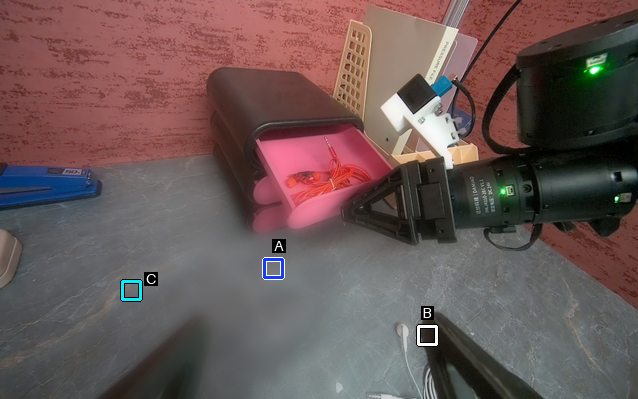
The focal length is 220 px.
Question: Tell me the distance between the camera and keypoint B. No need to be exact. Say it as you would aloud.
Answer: Ninety-two millimetres.

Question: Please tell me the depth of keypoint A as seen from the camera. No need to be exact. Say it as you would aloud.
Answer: Three hundred thirty-eight millimetres.

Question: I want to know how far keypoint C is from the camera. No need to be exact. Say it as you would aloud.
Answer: Two hundred seventy-seven millimetres.

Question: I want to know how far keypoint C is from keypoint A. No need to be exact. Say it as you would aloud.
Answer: One hundred seventy-five millimetres.

